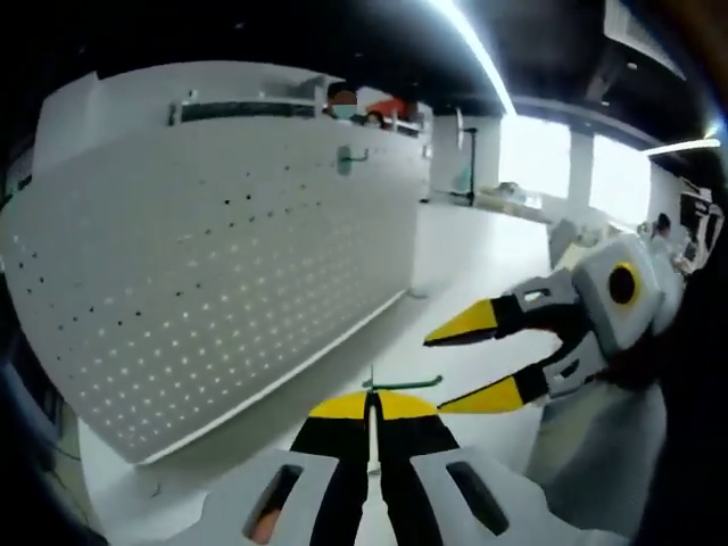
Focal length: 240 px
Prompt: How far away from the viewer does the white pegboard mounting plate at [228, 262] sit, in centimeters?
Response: ~23.1 centimeters

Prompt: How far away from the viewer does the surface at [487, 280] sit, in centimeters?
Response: ~66.2 centimeters

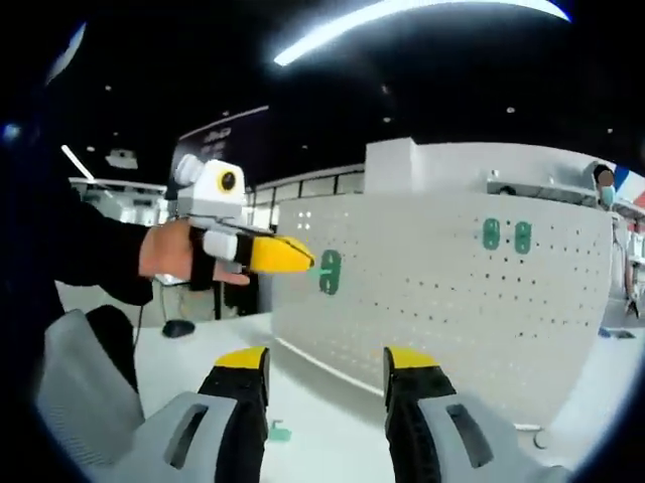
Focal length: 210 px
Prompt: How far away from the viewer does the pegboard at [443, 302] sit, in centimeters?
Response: ~27.7 centimeters

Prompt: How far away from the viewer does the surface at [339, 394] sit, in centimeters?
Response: ~32.8 centimeters

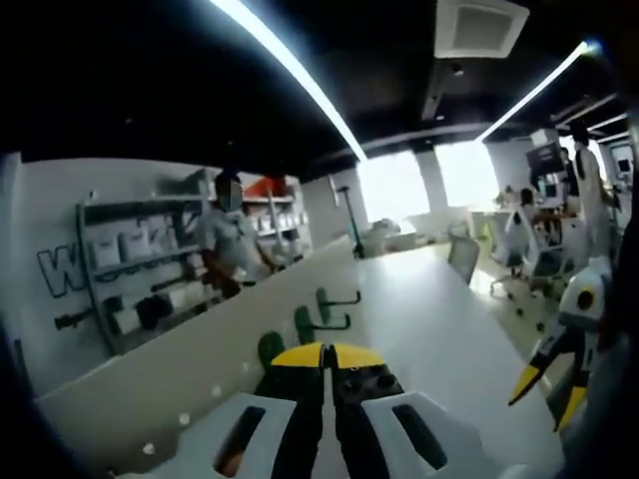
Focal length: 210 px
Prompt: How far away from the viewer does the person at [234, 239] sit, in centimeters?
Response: ~139.8 centimeters

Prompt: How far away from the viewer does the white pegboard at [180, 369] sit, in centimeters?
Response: ~6.4 centimeters

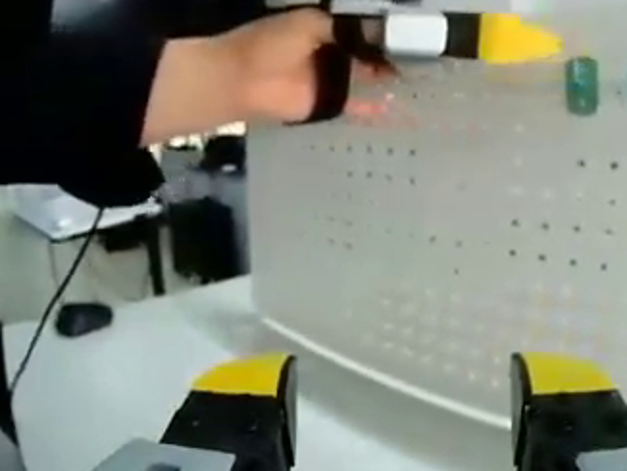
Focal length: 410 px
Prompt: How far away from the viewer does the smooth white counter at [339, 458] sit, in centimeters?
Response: ~32.2 centimeters

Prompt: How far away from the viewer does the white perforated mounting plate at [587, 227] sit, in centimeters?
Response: ~25.2 centimeters

